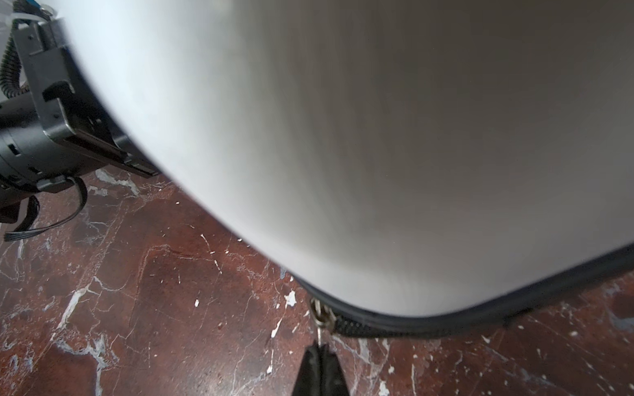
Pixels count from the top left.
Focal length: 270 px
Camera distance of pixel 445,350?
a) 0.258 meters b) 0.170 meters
b) 0.170 meters
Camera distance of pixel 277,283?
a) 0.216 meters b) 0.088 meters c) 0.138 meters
a) 0.216 meters
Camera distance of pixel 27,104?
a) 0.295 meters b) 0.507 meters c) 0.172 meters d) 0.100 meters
c) 0.172 meters
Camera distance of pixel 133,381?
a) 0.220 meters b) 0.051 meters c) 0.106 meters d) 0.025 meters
a) 0.220 meters
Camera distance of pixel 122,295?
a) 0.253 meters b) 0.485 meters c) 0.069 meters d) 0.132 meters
a) 0.253 meters
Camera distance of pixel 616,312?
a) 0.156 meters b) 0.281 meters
a) 0.156 meters
